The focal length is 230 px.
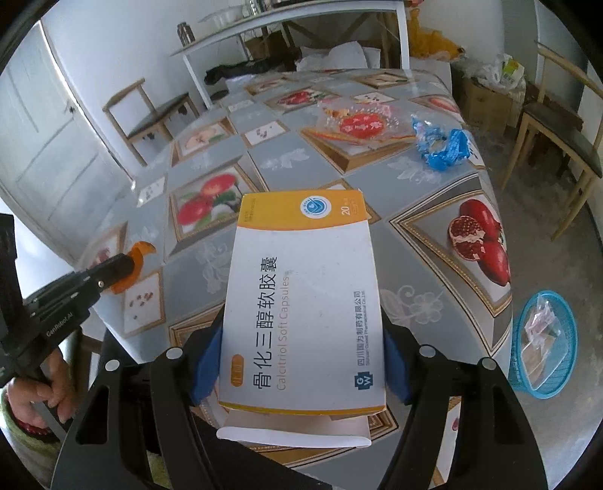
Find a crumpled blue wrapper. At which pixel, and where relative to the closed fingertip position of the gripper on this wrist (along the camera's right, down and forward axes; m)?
[443, 145], offset (0.138, -0.136, 0.046)

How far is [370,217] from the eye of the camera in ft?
0.615

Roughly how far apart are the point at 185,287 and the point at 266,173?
153mm

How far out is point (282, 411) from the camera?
74mm

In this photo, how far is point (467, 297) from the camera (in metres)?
0.125

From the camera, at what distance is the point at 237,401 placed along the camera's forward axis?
3.01 inches

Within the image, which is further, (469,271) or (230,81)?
(230,81)

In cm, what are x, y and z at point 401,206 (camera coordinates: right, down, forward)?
(8.9, -3.7, 18.5)

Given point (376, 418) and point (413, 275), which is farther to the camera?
point (413, 275)

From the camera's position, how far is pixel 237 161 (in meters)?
0.289

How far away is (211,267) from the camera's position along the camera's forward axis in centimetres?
19.7

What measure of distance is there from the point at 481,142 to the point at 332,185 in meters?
1.285

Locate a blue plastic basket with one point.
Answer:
[543, 343]

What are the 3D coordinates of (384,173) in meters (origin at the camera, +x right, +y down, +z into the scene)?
(0.086, -0.076, 0.214)

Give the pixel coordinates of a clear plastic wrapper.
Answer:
(358, 121)

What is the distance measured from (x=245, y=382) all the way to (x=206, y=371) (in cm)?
1.7

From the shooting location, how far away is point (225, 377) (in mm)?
82

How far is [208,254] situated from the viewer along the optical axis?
0.678 feet

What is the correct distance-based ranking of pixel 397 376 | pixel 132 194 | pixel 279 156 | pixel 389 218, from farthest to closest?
1. pixel 132 194
2. pixel 279 156
3. pixel 389 218
4. pixel 397 376

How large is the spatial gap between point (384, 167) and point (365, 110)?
0.157 metres
